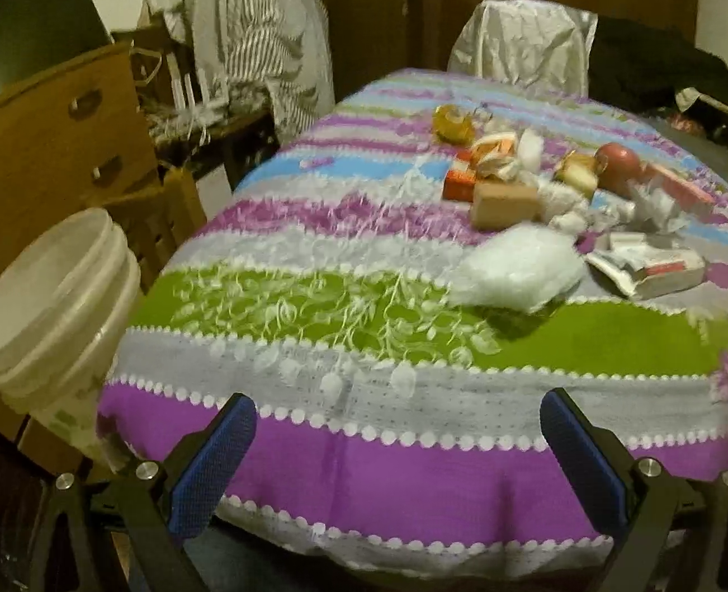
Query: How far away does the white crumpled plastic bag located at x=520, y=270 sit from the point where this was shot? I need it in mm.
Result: About 181mm
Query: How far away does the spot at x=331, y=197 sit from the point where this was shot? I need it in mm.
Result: About 302mm
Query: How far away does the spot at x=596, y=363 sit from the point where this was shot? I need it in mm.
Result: About 149mm
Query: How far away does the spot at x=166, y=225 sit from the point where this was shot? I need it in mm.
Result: About 383mm
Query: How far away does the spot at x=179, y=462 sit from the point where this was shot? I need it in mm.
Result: About 71mm
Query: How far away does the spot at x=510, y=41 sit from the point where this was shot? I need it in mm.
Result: About 1140mm
